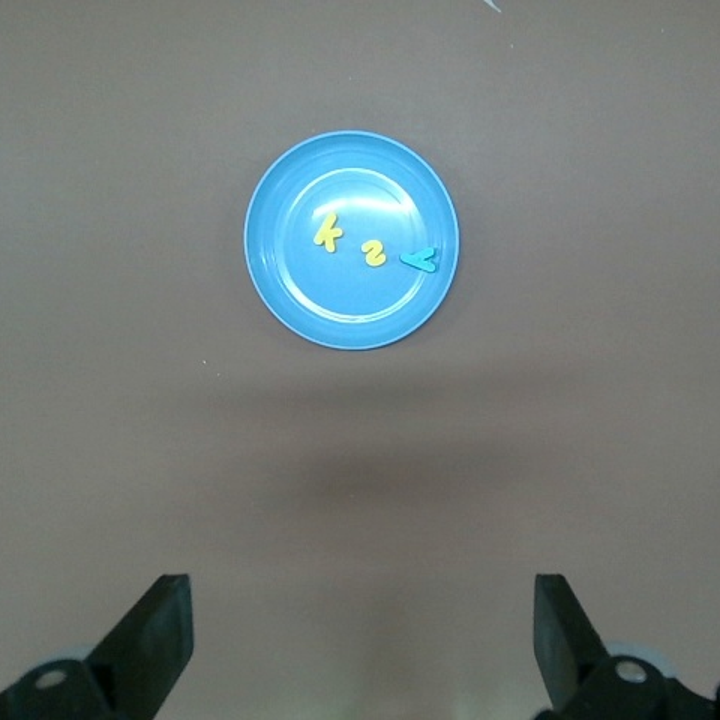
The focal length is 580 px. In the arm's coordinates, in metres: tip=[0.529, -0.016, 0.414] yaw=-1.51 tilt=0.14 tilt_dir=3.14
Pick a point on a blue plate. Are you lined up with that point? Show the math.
Blue plate: pixel (350, 237)
Going straight down, the gripper lands at: (394, 337)
Offset right in the picture ≈ -0.040 m
Offset up in the picture ≈ 0.095 m
Picture right, in the arm's axes = (cos(yaw), sin(yaw)) = (cos(-1.51), sin(-1.51)) = (0.061, -0.998)
Picture up, in the arm's axes = (-sin(yaw), cos(yaw)) = (0.998, 0.061)
Move = offset right * picture right + offset up * picture up = -0.040 * (0.061, -0.998) + 0.095 * (0.998, 0.061) = (0.092, 0.046) m
Target = tip + move = (0.529, -0.016) + (0.092, 0.046) = (0.621, 0.030) m
Distance to move = sqrt(0.092^2 + 0.046^2) = 0.103 m
Lined up (within 0.02 m)? 0.103 >= 0.02, so no
